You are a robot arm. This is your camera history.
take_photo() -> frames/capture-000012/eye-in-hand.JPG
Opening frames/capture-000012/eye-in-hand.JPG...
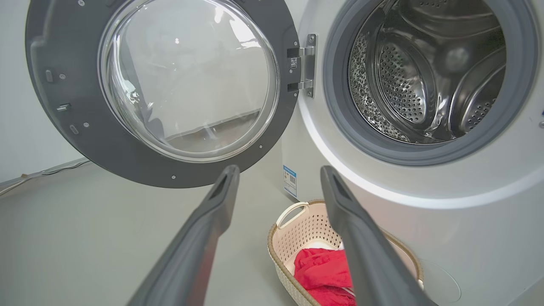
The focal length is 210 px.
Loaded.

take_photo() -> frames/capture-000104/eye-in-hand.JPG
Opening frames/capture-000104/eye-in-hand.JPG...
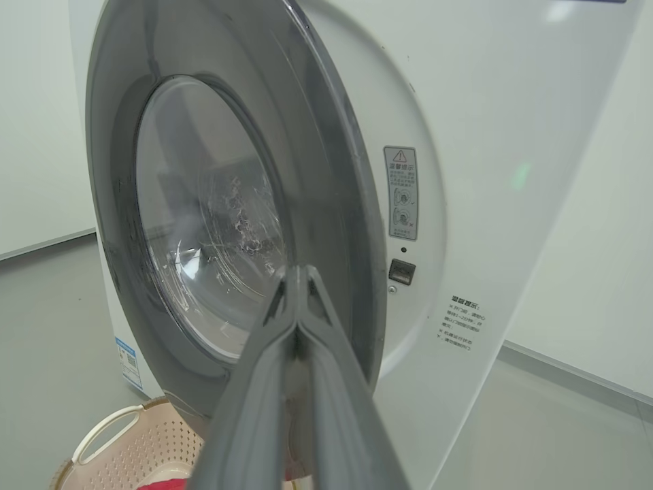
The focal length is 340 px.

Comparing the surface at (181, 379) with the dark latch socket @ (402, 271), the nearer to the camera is the dark latch socket @ (402, 271).
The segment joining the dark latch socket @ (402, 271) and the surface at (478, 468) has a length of 56.3 cm.
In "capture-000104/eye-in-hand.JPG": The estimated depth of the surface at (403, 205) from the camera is 25.5 cm.
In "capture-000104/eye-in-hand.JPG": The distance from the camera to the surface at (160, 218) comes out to 38.3 cm.
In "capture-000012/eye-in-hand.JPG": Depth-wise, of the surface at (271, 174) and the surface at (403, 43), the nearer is the surface at (403, 43).
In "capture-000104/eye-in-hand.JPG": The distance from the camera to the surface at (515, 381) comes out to 86.5 cm.
